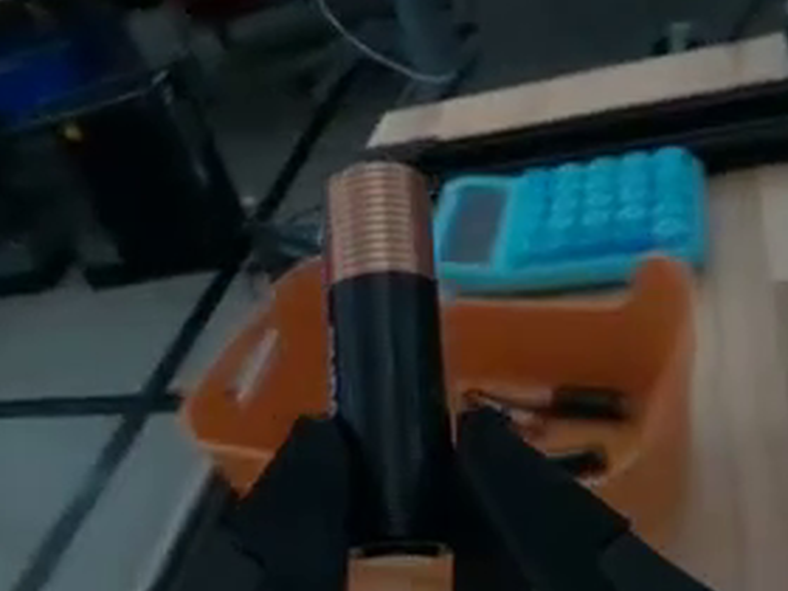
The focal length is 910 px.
What gripper opening do I need for the copper-topped battery seen at (378, 206)? 13 mm.
How far apart, point to point, are the copper-topped battery seen at (378, 206) and the orange bin seen at (530, 347)? 340 mm.
